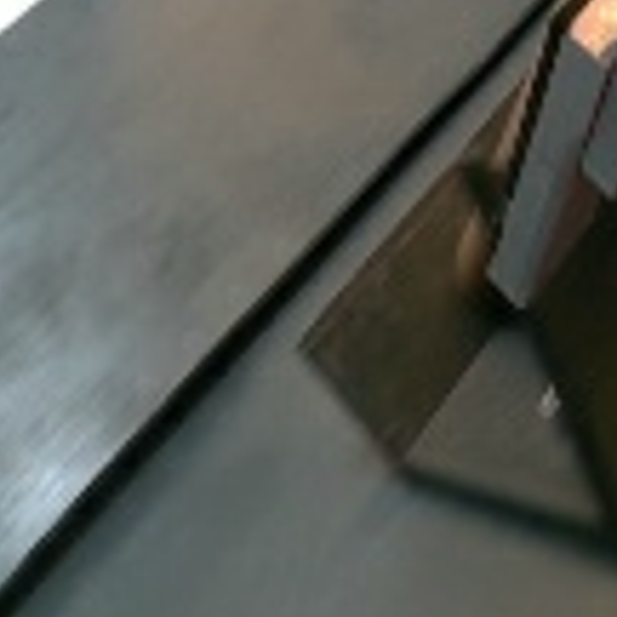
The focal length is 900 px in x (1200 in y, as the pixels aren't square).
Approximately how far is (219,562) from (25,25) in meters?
0.28

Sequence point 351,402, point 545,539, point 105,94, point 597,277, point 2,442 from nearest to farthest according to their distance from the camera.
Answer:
point 597,277 < point 545,539 < point 351,402 < point 2,442 < point 105,94

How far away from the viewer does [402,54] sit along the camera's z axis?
463 millimetres

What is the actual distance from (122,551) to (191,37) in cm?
22.1

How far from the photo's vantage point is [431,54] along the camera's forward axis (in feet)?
1.52

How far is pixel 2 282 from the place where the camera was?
0.40 metres

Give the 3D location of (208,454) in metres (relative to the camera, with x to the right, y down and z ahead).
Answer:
(-0.039, 0.042, 0.348)

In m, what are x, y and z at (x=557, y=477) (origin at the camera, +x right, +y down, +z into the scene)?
(0.057, 0.029, 0.214)

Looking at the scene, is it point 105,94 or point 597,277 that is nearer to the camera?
point 597,277

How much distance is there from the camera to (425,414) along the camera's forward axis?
26.1 centimetres

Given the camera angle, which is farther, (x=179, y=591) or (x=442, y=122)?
(x=442, y=122)

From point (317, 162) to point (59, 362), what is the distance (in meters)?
0.14

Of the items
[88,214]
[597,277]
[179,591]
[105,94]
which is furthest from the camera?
[105,94]

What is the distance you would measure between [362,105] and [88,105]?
13.9 cm

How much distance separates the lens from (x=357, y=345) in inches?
10.50

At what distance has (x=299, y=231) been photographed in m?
0.41

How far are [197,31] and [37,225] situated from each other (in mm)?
120

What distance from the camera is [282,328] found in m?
0.39

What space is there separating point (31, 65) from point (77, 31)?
2.9 cm

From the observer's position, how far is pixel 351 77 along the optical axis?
1.497 ft

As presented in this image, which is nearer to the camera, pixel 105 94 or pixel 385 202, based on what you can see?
pixel 385 202

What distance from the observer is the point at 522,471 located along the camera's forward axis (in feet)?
0.73

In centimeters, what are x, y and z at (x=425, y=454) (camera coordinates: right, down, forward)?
(3.2, 2.9, 25.1)
